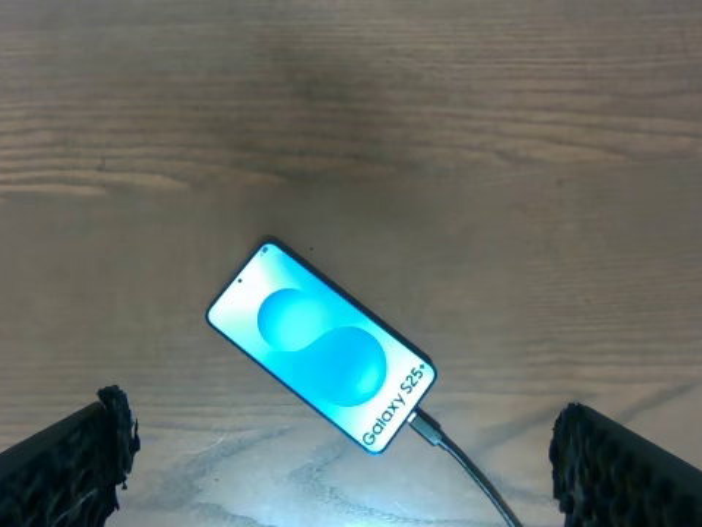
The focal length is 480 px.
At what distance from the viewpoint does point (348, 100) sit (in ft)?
1.240

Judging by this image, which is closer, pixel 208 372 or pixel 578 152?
pixel 208 372

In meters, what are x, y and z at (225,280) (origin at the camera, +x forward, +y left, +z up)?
(0.346, 0.092, -0.012)

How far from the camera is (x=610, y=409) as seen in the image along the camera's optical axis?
34.6 centimetres

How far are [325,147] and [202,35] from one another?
13.8 cm

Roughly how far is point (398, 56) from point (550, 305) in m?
0.231

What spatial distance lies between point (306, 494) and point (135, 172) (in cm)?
26.5

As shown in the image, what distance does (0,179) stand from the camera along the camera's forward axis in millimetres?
349

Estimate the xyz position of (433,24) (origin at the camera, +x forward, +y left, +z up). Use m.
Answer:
(0.396, -0.069, 0.199)

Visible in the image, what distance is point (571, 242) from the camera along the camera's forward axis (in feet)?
1.205

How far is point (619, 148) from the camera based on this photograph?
38.5cm

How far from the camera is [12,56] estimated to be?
14.46 inches

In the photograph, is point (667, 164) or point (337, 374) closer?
point (337, 374)

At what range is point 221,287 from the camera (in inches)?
13.57

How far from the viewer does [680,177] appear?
384 millimetres

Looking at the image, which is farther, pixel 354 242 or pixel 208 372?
pixel 354 242

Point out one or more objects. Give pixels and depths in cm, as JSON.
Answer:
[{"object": "table", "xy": [92, 147], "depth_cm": 35.8}, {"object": "charger", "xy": [464, 467], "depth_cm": 33.3}, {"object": "phone", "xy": [318, 347], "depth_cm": 33.2}]

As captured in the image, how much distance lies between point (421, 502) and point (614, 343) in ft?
0.602
